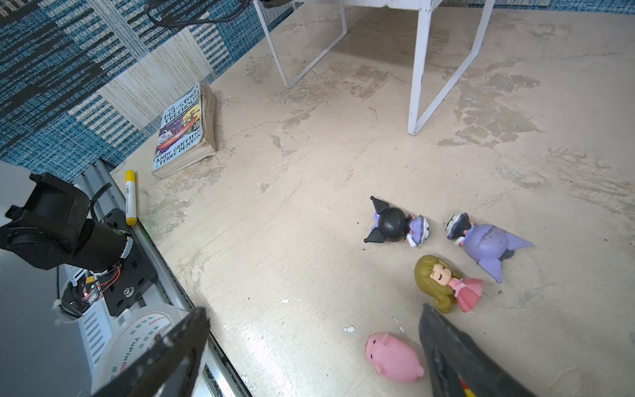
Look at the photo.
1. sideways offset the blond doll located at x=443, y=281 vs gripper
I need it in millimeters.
Right by 121 mm.
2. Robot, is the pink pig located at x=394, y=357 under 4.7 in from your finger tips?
Nope.
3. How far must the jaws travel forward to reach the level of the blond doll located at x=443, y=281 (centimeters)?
Approx. 8.8 cm.
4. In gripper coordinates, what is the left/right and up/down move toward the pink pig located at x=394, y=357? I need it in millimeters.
Right by 71 mm, down by 119 mm.
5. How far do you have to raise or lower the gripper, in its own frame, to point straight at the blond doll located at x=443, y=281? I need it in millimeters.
Down by 71 mm.
